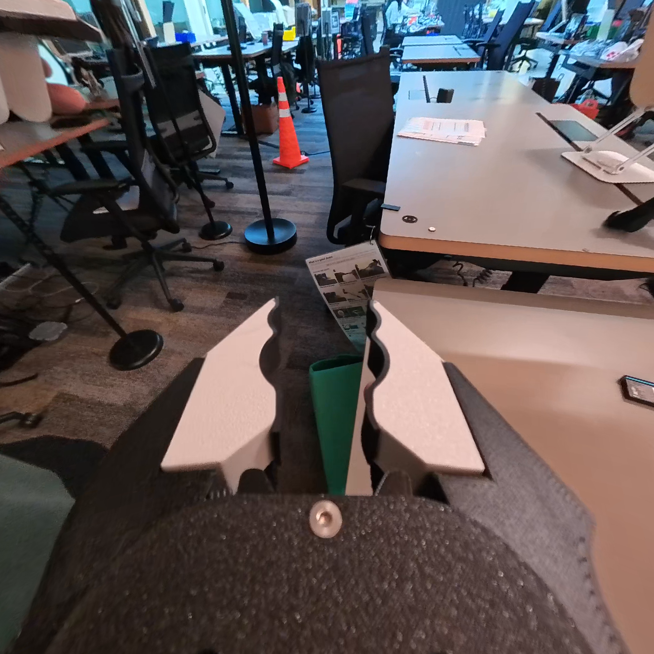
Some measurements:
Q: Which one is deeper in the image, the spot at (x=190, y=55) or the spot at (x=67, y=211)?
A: The spot at (x=67, y=211).
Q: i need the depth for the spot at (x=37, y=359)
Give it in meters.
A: 1.39 m.
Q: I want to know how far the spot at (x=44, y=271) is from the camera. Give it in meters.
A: 1.87 m.
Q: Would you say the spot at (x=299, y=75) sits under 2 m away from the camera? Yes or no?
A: No.
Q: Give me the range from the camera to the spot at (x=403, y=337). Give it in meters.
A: 0.10 m.
